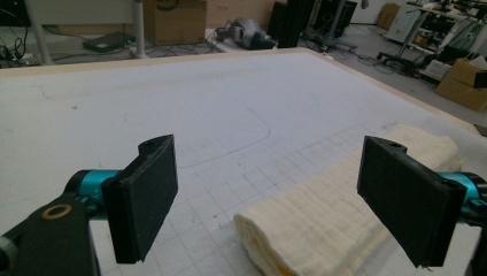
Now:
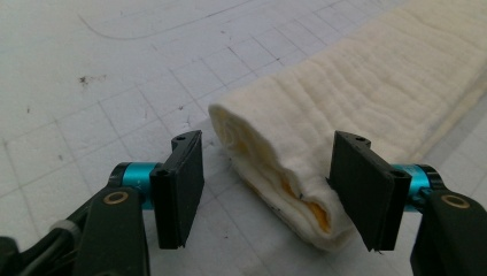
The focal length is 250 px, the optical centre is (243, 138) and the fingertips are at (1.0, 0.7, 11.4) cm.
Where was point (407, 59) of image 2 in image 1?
[354, 187]
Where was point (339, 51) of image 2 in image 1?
[311, 182]
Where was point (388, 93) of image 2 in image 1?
[344, 206]
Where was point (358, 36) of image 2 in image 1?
[323, 173]
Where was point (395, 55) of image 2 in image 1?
[347, 185]
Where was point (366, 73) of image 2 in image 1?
[329, 194]
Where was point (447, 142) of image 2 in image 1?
[378, 259]
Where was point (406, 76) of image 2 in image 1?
[353, 198]
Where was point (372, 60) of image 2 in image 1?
[332, 187]
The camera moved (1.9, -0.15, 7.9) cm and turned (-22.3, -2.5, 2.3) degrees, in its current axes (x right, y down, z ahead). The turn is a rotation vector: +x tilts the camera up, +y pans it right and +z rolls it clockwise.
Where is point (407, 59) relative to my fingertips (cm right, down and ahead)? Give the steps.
Same point in image 1: (354, 187)
Lens distortion: small
Without the rotation = (354, 187) rotated by (22.3, 2.5, -2.3) degrees = (368, 84)
Disparity in x = 368 - 407 = -39 px
Pixels from centre = 368 - 243 = 125 px
Depth = (focal length × move right - pixels from centre × move ahead) / disparity = (250 × 1.9 - 125 × 7.9) / (-39) = (475 - 987.5) / (-39) = -512.5 / (-39) = 13.1 cm
Right of the camera = (x - centre x) × depth / focal length = (407 - 243) × 13.1 / 250 = 8.6 cm
Down from the camera = (y - centre y) × depth / focal length = (59 - 138) × 13.1 / 250 = -4.1 cm
Offset = (right, down, depth) - fingertips = (8.6, -4.1, 13.1) - (1.0, 0.7, 11.4) = (7.6, -4.8, 1.7) cm
Between the fingers? no
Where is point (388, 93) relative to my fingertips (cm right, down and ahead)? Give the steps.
Same point in image 1: (344, 206)
Lens distortion: small
Without the rotation = (344, 206) rotated by (22.3, 2.5, -2.3) degrees = (355, 103)
Disparity in x = 355 - 388 = -33 px
Pixels from centre = 355 - 243 = 112 px
Depth = (focal length × move right - pixels from centre × move ahead) / disparity = (250 × 1.9 - 112 × 7.9) / (-33) = (475 - 884.8) / (-33) = -409.8 / (-33) = 12.4 cm
Right of the camera = (x - centre x) × depth / focal length = (388 - 243) × 12.4 / 250 = 7.2 cm
Down from the camera = (y - centre y) × depth / focal length = (93 - 138) × 12.4 / 250 = -2.2 cm
Offset = (right, down, depth) - fingertips = (7.2, -2.2, 12.4) - (1.0, 0.7, 11.4) = (6.2, -2.9, 1.0) cm
Between the fingers? no
